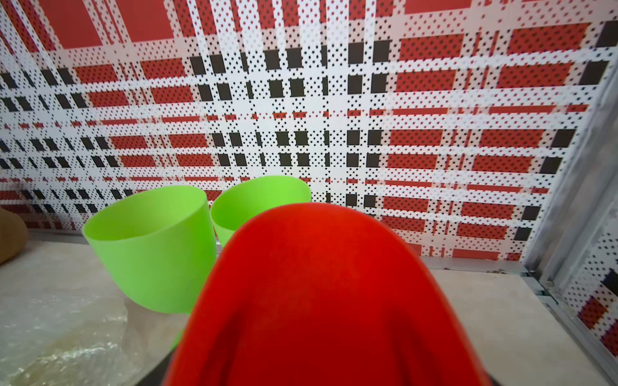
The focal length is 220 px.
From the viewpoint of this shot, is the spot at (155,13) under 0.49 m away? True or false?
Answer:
True.
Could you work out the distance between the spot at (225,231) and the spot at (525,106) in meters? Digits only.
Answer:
0.361
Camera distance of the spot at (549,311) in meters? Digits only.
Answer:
0.275
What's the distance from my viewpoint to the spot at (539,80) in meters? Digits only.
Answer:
0.249
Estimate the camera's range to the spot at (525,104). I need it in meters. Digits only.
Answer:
0.262
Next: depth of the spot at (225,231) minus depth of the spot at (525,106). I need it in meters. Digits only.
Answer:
-0.113
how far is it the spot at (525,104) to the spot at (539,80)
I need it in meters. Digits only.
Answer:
0.025
